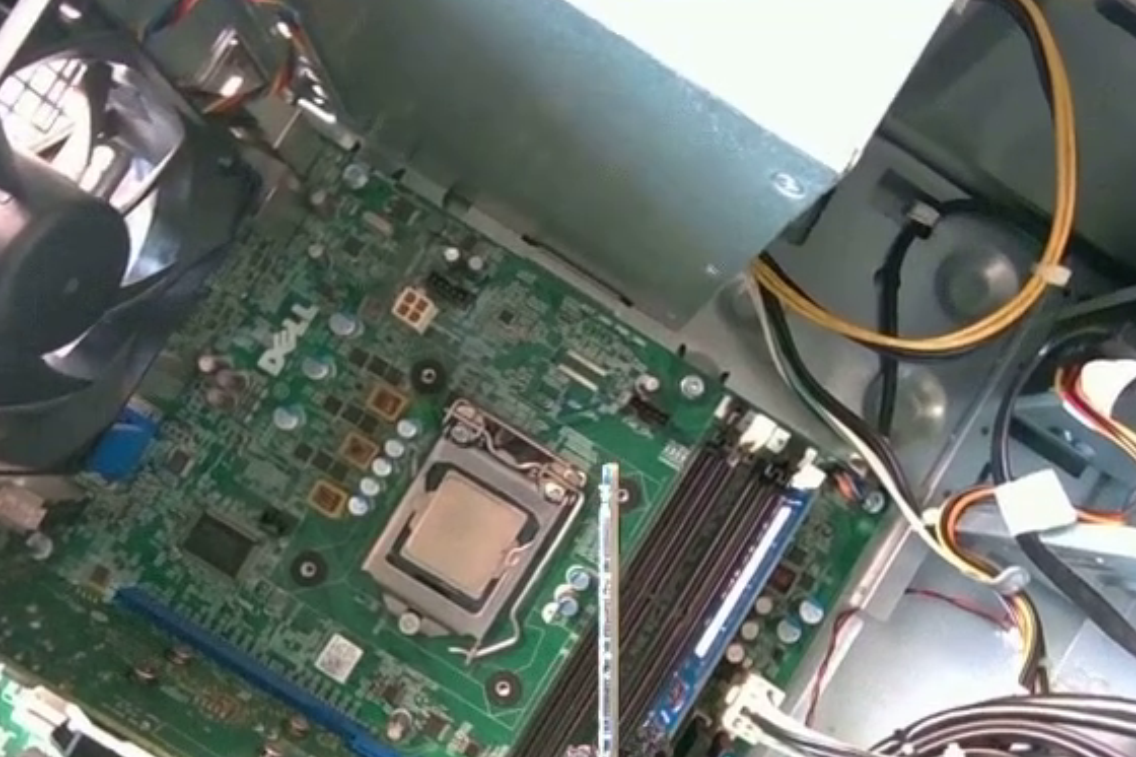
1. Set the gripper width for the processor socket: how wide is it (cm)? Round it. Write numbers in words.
Five centimetres.
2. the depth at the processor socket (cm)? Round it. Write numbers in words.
Twenty-six centimetres.
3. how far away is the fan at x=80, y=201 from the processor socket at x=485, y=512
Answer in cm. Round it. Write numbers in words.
Fourteen centimetres.
